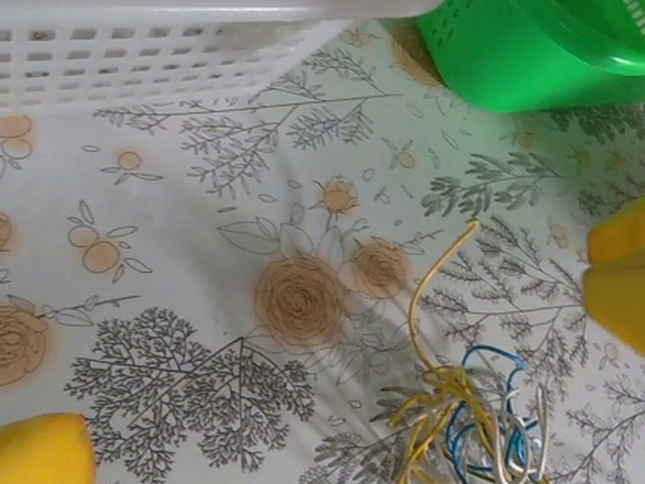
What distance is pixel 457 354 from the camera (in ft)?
0.867

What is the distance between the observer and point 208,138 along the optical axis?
259 millimetres

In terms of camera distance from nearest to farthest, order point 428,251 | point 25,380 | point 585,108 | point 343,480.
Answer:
point 25,380
point 343,480
point 428,251
point 585,108

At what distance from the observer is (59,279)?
21.5 centimetres

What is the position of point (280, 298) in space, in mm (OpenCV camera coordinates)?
(-17, 23, 243)

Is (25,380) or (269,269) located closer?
(25,380)

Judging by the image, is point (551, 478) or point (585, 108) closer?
point (551, 478)

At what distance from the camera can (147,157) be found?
245mm

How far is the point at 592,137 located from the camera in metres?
0.367

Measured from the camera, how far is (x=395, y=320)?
0.259 meters

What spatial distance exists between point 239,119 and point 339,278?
0.279ft

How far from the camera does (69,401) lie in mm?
201

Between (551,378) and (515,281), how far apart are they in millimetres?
50

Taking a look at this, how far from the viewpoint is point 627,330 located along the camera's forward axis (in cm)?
16.3

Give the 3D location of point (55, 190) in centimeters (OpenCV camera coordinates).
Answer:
(-9.8, -1.9, 22.6)

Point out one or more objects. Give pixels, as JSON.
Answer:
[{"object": "cables", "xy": [483, 466]}]

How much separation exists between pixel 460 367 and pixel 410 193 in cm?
8.8

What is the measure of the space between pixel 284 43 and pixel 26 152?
10.5 centimetres
